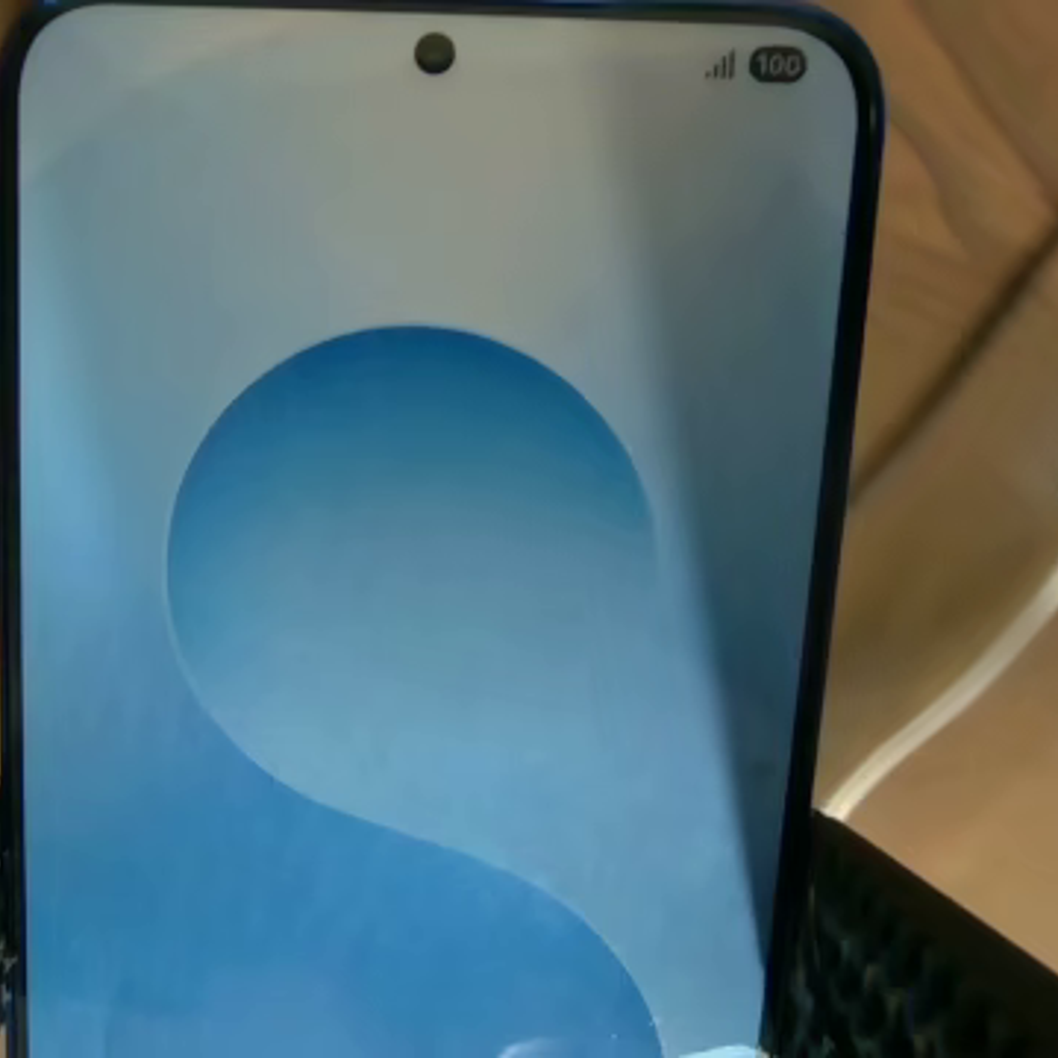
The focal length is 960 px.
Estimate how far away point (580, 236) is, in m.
0.081
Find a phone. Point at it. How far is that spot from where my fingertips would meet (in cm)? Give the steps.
Where the fingertips would meet: pixel (394, 867), depth ≈ 9.5 cm
Phone: pixel (433, 251), depth ≈ 8.1 cm
Forward = object depth - fingertip depth = 8.1 - 9.5 = -1.4 cm
Right of the fingertips ≈ 0.3 cm
Down from the fingertips ≈ -5.7 cm
Straight-line distance = sqrt(forward^2 + right^2 + down^2) = sqrt((-1.4)^2 + 0.3^2 + (-5.7)^2) = 5.9 cm
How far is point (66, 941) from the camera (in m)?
0.090
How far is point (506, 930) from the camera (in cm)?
8.9
